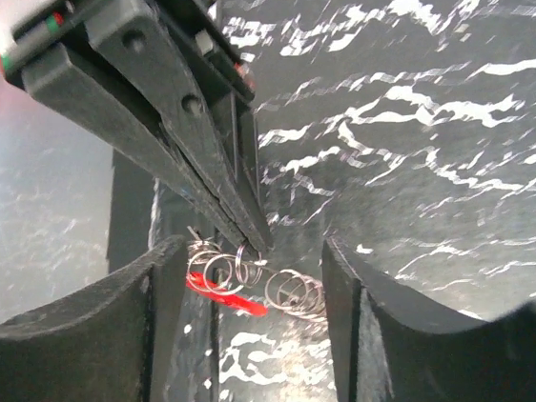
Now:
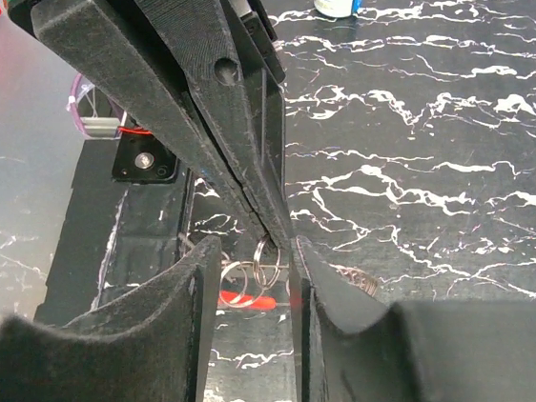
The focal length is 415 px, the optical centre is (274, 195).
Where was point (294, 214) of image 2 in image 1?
[322, 158]
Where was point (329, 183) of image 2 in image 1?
[354, 116]
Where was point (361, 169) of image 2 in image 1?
[387, 94]
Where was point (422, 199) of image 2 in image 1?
[457, 115]
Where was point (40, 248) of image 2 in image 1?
[96, 227]
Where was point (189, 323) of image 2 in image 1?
on the gripper
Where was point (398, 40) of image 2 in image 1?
out of view
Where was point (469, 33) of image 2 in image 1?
out of view
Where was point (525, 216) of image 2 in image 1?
out of view
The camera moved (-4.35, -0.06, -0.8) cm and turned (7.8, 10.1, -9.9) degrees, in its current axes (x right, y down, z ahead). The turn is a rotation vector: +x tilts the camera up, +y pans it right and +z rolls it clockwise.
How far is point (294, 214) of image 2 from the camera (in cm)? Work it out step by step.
In image 1: (322, 158)
Lens distortion: small
Corrected for the turn = (322, 158) rotated by (-7.8, -10.1, 9.9) degrees = (250, 217)
Shift in x = 250 − 294 = -44 px
Pixels from centre = 250 − 274 = -24 px
Depth = (focal length × move right − pixels from centre × move ahead) ÷ shift = (415 × (-4.35) − (-24) × (-0.8)) ÷ (-44) = (-1805.25 − 19.2) ÷ (-44) = -1824.45 ÷ (-44) = 41.5 cm
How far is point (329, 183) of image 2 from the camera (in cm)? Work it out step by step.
In image 1: (354, 116)
Lens distortion: small
Corrected for the turn = (354, 116) rotated by (-7.8, -10.1, 9.9) degrees = (287, 182)
Shift in x = 287 − 329 = -42 px
Pixels from centre = 287 − 274 = 13 px
Depth = (focal length × move right − pixels from centre × move ahead) ÷ shift = (415 × (-4.35) − 13 × (-0.8)) ÷ (-42) = (-1805.25 − (-10.4)) ÷ (-42) = -1794.85 ÷ (-42) = 42.7 cm
